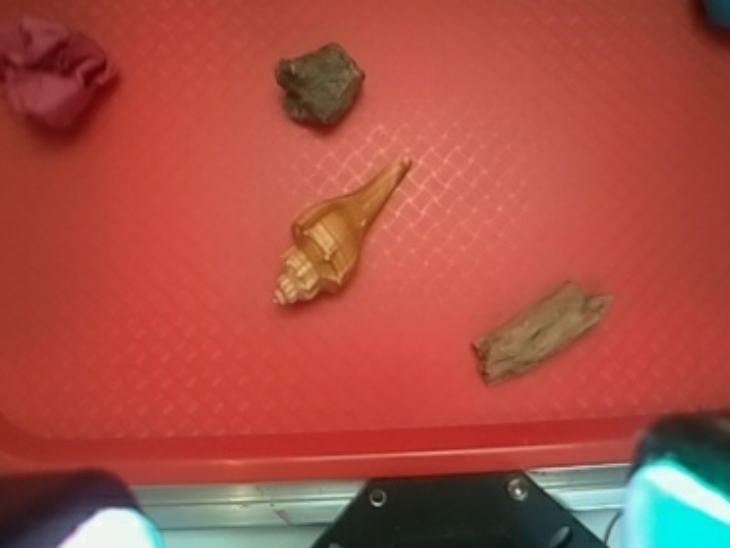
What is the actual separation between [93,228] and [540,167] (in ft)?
0.67

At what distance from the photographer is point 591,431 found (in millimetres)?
275

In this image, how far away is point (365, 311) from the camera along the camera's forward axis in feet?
0.95

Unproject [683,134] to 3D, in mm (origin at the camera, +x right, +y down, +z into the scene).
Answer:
(150, -66, 294)

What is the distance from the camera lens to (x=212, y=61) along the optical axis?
0.991 feet

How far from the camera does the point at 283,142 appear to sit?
11.72 inches

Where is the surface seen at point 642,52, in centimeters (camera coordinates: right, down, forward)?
(13.1, -10.6, 29.9)

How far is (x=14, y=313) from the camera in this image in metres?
0.29

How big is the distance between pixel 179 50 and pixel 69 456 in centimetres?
18.9

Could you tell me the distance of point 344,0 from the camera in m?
0.30

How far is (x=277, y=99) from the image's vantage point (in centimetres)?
30.0

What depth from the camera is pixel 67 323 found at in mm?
292

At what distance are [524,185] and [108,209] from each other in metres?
0.19

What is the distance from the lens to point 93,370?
0.949ft

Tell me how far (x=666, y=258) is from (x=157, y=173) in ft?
0.77

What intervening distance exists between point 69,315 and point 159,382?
5.1 centimetres

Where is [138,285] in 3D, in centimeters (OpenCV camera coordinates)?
(-10.1, 0.5, 29.2)
